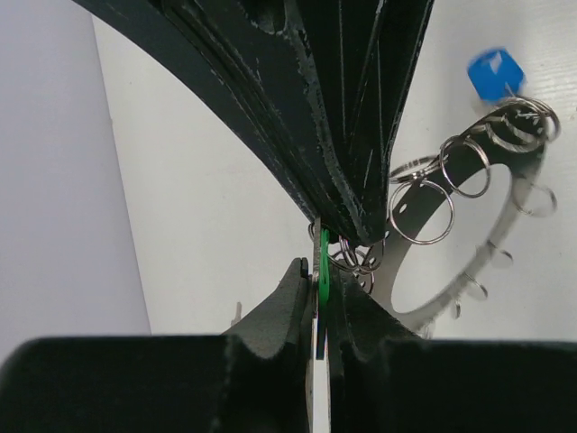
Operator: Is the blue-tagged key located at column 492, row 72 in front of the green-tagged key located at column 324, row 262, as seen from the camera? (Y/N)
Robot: N
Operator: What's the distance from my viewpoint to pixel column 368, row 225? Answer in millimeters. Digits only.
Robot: 121
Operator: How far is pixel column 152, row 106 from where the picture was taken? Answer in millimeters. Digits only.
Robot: 615
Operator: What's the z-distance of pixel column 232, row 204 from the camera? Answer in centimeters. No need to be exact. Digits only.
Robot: 55
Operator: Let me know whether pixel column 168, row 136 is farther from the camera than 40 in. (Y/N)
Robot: N
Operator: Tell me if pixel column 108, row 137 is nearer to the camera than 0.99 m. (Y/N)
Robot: Y
